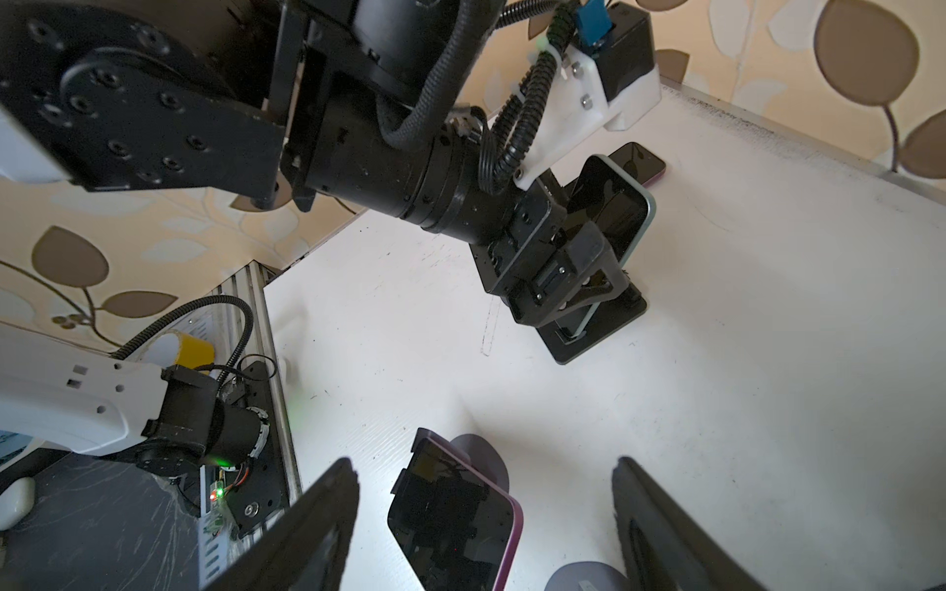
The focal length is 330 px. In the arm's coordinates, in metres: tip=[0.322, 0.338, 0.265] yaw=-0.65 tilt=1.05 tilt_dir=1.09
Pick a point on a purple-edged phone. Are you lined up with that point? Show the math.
Purple-edged phone: pixel (455, 518)
Where the gripper would land if it went straight down: (561, 501)
Offset right in the picture ≈ -0.063 m
Offset up in the picture ≈ -0.011 m
Picture right, in the arm's axes = (cos(yaw), sin(yaw)) = (cos(-0.65), sin(-0.65)) = (0.796, -0.605)
Picture up, in the arm's axes = (-sin(yaw), cos(yaw)) = (0.605, 0.796)
Move = offset right · picture right + offset up · picture up = -0.063 · (0.796, -0.605) + (-0.011) · (0.605, 0.796) = (-0.057, 0.029) m
Target = tip + move = (0.322, 0.338) + (-0.057, 0.029) = (0.265, 0.367) m
Distance to move = √((-0.057)² + 0.029²) = 0.064 m
Lined up (within 0.02 m)? 0.064 ≥ 0.02, so no
